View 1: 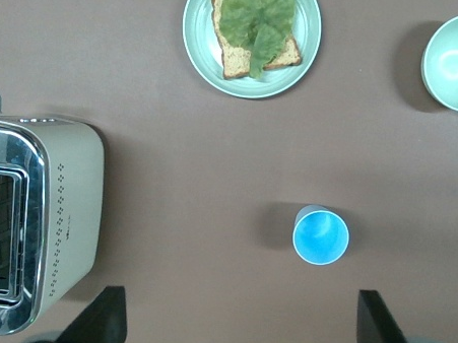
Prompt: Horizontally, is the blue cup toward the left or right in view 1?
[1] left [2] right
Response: 2

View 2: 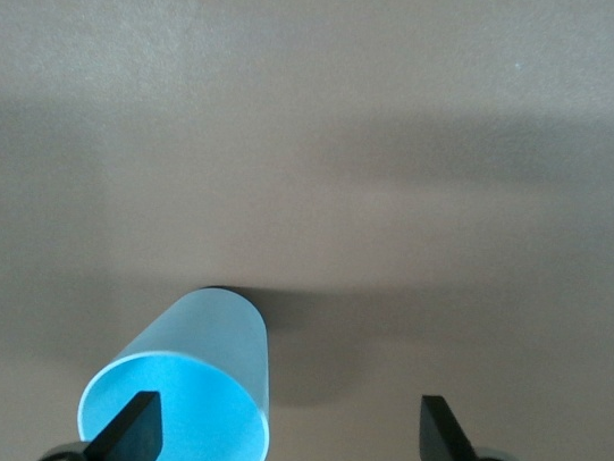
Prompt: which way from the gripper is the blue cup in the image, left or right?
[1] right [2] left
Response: 2

